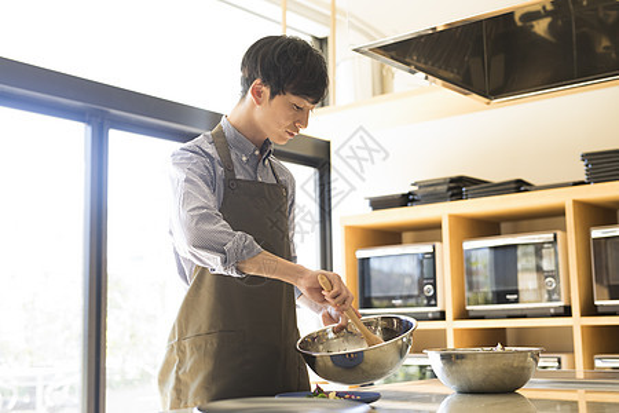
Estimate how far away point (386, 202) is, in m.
3.32
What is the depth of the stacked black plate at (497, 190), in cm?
300.2
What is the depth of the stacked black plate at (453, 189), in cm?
316.4
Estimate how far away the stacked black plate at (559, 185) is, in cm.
285.9
